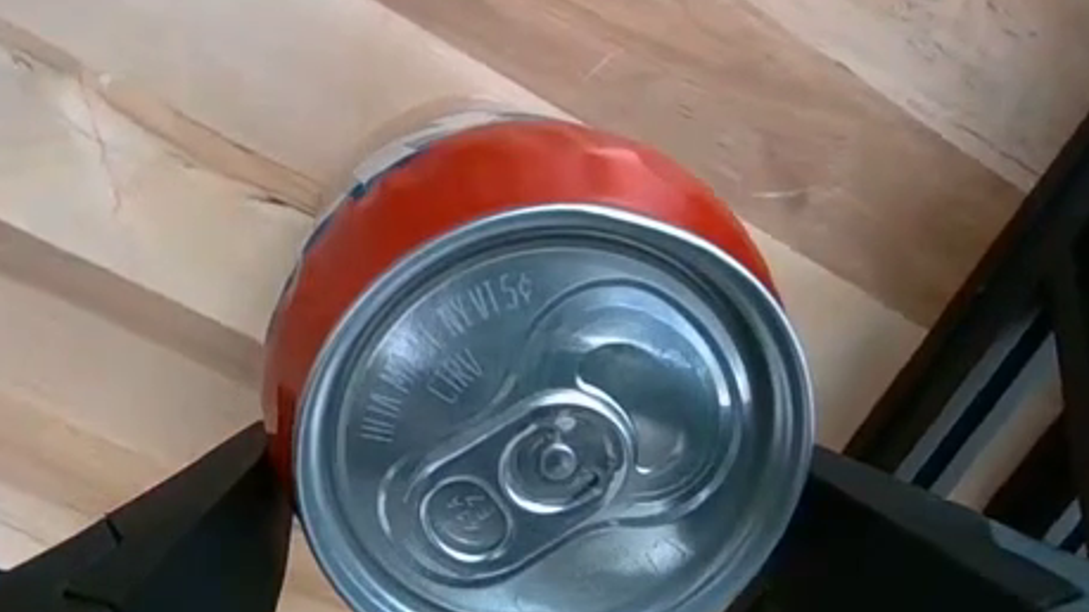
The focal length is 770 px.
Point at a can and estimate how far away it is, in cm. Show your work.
Location: (539, 390)
Edges: (294, 495), (771, 289)
Size in pixels = sqrt((771 - 294)**2 + (495 - 289)**2) = 520 px
Real size ~ 5.3 cm
Distance = focal length * real size / size in pixels = 770 * 5.3 / 520 = 7.8 cm
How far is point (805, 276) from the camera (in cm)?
20.8
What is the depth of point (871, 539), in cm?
7.8
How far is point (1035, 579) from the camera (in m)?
0.06
